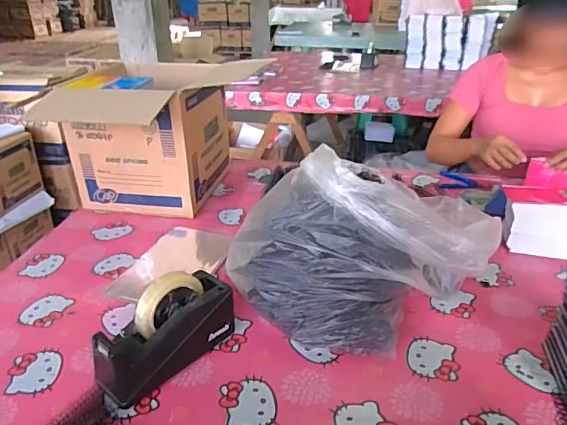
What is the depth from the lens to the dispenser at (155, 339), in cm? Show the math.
Opposite edges: (96, 383), (230, 286)
True size across the view ≈ 23.3 cm
Size in the image = √((230 − 96)² + (383 − 286)²) = 165 px
Focal length ≈ 460 px
Distance from the camera = focal length × true size / size in the image = 460 × 23.3 / 165 = 65.0 cm
